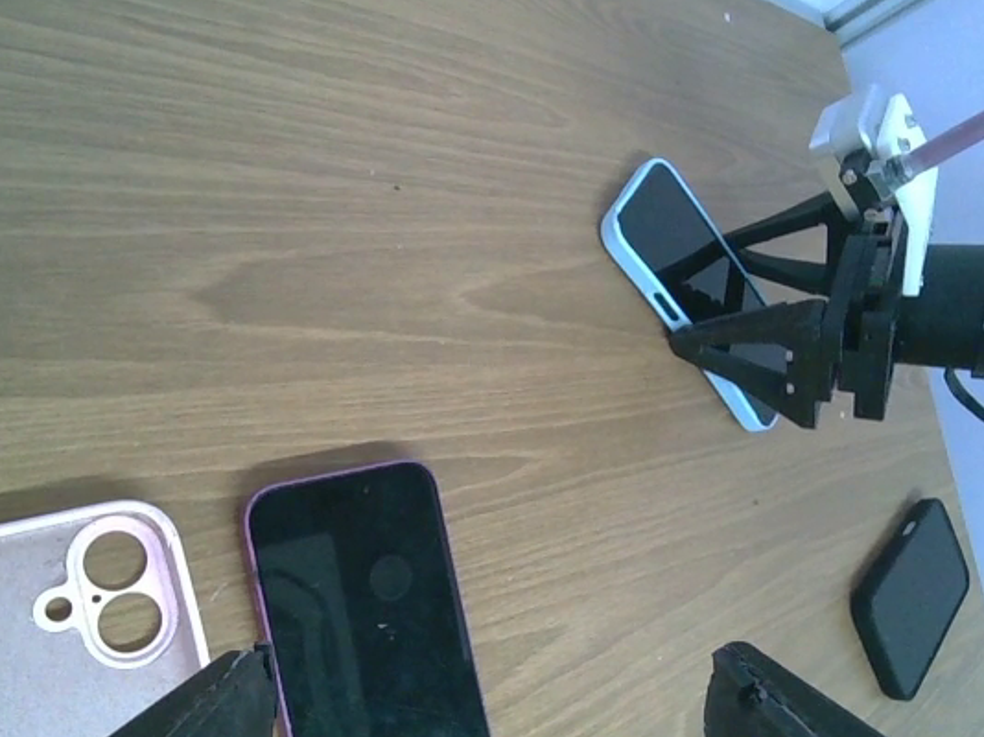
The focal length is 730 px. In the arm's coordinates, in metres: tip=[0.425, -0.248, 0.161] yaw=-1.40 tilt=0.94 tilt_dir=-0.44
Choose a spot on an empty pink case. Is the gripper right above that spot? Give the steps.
Empty pink case: at (26, 691)
Where the gripper would land: (185, 666)
Error right in the image: about -0.038 m
Error up in the image: about -0.005 m
Image right, in the arm's axes = (cos(yaw), sin(yaw)) = (cos(-1.40), sin(-1.40)) = (0.170, -0.985)
Image up, in the arm's axes = (-sin(yaw), cos(yaw)) = (0.985, 0.170)
Move = error right * image right + error up * image up = -0.038 * (0.170, -0.985) + (-0.005) * (0.985, 0.170) = (-0.011, 0.037) m
New position = tip + move = (0.425, -0.248) + (-0.011, 0.037) = (0.414, -0.211) m
Length of the move = sqrt((-0.011)^2 + 0.037^2) = 0.039 m
Lined up (within 0.02 m)? 0.039 >= 0.02, so no
